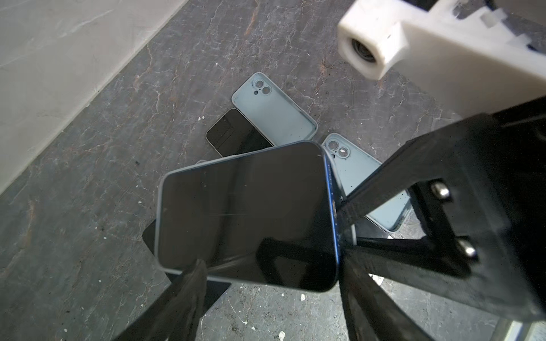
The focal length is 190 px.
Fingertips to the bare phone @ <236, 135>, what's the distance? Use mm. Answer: Estimated at 249 mm.
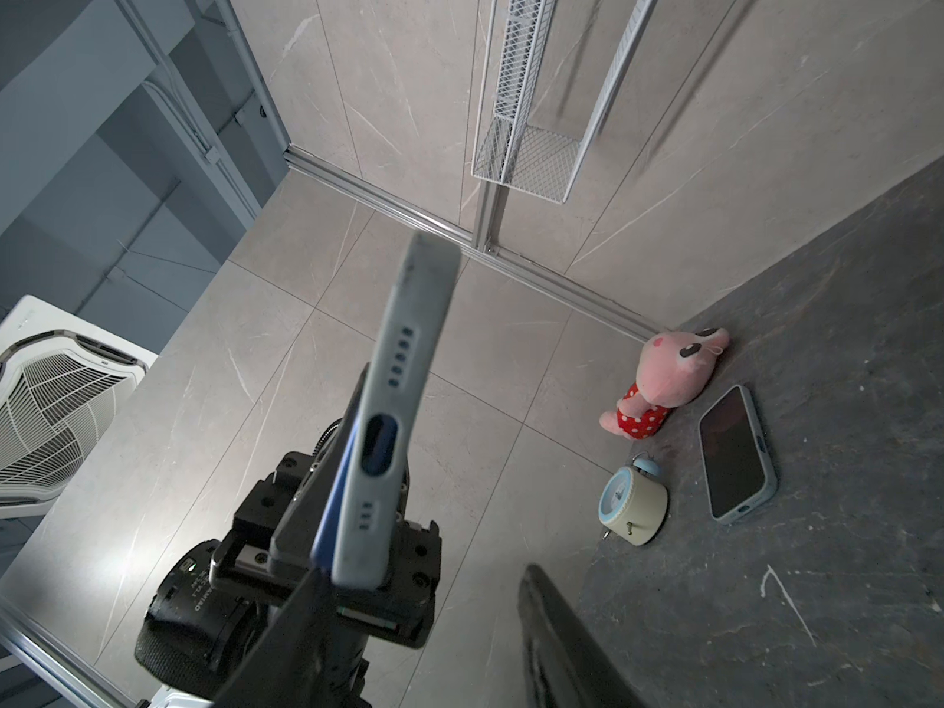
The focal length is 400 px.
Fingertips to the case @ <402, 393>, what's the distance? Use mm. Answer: Estimated at 50 mm.
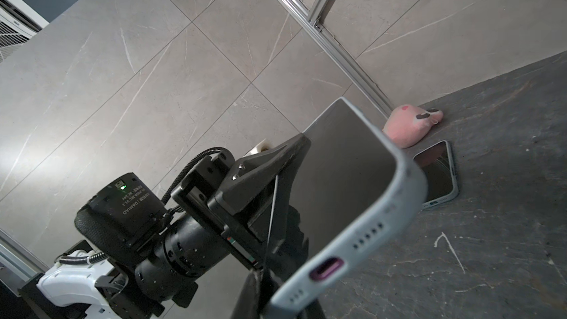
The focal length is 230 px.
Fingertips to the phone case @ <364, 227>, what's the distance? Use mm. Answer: Estimated at 48 mm.
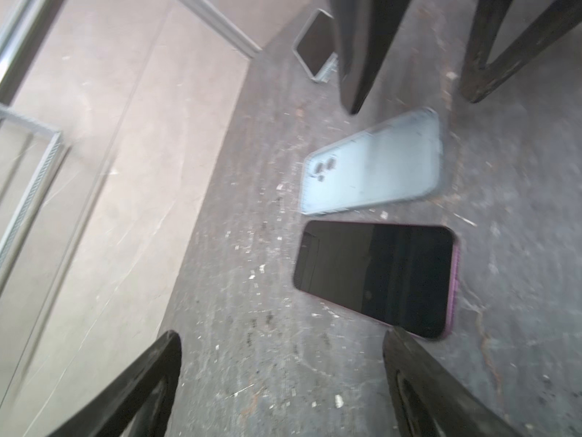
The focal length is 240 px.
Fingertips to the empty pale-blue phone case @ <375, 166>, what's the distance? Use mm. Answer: Estimated at 190 mm.
